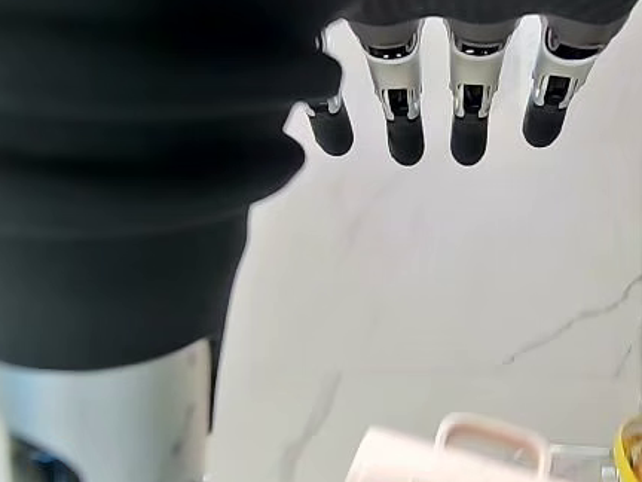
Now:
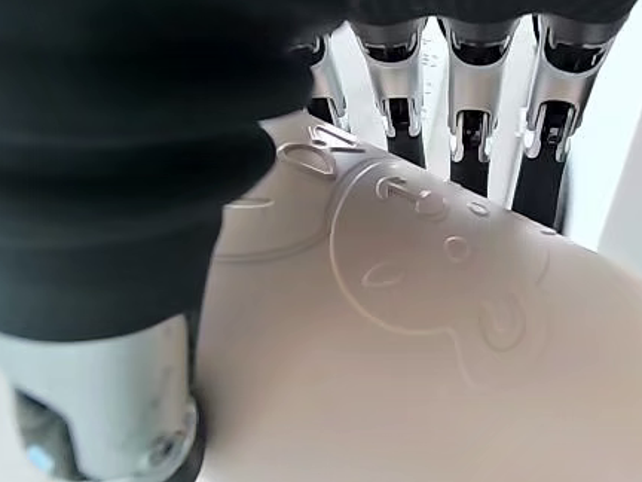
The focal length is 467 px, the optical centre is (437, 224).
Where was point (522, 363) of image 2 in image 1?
out of view
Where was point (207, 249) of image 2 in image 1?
on the gripper
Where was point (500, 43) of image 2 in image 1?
on the gripper
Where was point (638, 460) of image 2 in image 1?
out of view
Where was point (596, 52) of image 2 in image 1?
on the gripper
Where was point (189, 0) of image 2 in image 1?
on the gripper
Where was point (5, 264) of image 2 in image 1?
on the gripper
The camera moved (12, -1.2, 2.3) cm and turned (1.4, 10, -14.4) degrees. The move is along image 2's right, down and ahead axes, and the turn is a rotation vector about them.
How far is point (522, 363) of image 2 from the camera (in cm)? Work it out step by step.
In image 1: out of view, so can't triangulate
Estimated depth ≈ 8.4 cm
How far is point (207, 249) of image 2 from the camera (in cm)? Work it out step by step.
In image 1: it moves with the camera, so can't triangulate
Estimated depth ≈ 5.8 cm
